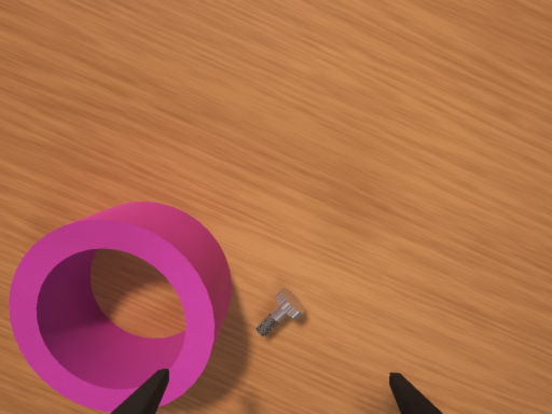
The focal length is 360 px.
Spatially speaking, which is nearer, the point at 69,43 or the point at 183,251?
the point at 183,251

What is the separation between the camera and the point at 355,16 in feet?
0.62

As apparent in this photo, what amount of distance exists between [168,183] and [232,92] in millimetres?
65

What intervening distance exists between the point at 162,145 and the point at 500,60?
0.625 feet

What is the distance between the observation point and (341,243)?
214 millimetres

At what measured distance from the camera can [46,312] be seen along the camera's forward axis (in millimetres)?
187

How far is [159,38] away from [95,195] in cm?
9.9

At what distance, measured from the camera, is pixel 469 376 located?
0.740 feet

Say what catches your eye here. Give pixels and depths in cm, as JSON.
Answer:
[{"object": "bolt", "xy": [285, 307], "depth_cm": 20.4}]

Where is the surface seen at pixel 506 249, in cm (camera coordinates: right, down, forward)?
(13.4, 2.5, 20.9)

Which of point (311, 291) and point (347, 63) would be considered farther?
point (311, 291)

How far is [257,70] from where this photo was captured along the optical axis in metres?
0.20

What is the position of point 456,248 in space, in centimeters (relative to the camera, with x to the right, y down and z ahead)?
(10.6, 2.4, 21.0)

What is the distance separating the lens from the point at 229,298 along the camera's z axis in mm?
216

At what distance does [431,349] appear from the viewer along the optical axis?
22.4 cm

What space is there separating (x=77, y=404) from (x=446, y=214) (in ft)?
0.89

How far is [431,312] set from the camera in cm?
21.9

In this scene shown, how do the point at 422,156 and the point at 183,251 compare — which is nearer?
the point at 183,251
